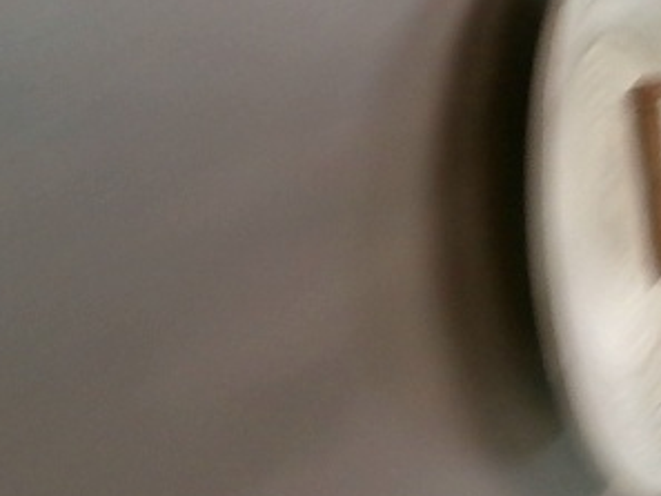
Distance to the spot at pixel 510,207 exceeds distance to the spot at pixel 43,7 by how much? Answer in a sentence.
The depth gap between the spot at pixel 43,7 and the farther spot at pixel 510,207 is 17.6 cm.

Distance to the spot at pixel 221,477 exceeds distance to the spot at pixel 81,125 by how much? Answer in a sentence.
The depth gap between the spot at pixel 81,125 and the farther spot at pixel 221,477 is 3.3 cm.

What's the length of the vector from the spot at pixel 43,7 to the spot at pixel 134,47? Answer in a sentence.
The segment joining the spot at pixel 43,7 and the spot at pixel 134,47 has a length of 2.6 cm.

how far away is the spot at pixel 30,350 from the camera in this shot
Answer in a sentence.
The camera's distance to the spot at pixel 30,350 comes out to 21.0 cm.

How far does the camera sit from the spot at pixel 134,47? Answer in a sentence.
Seen from the camera, the spot at pixel 134,47 lies at a depth of 23.2 cm.

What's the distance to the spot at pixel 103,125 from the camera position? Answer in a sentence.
In camera coordinates, the spot at pixel 103,125 has a depth of 22.5 cm.

